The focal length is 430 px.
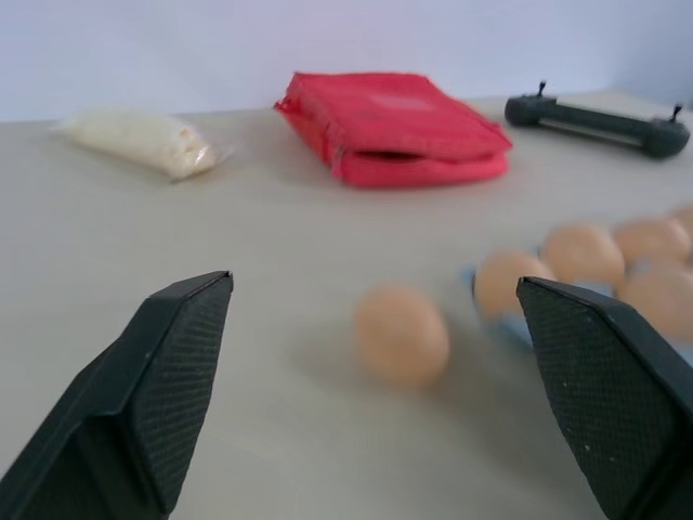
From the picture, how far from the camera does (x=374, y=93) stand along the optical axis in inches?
21.70

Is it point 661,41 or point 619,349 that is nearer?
point 619,349

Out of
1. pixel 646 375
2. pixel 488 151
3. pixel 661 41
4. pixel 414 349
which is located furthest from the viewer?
pixel 661 41

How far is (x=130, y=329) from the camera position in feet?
0.224

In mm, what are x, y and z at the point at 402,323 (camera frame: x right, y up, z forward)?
(24, -27, 186)

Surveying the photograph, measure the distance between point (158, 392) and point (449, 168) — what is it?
1.192 ft

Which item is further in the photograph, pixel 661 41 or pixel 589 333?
pixel 661 41

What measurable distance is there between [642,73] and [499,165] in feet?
2.175

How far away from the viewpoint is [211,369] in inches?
3.40

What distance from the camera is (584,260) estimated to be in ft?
0.755

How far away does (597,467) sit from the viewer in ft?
0.229

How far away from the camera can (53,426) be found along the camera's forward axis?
0.182 ft

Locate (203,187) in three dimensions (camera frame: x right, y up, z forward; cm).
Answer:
(-12.9, 6.7, 38.6)

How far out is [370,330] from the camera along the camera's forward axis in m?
0.193

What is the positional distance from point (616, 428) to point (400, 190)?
350 mm

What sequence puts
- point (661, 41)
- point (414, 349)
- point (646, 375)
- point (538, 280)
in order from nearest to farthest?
point (646, 375) < point (538, 280) < point (414, 349) < point (661, 41)

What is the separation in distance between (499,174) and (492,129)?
0.244ft

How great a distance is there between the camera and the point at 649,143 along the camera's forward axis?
52.6cm

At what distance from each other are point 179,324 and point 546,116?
2.087 feet

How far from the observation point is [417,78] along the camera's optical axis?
1.977 feet

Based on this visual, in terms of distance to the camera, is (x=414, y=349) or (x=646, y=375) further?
(x=414, y=349)

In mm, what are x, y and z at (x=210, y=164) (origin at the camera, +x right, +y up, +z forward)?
(-131, 94, 413)

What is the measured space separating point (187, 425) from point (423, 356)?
12.5cm
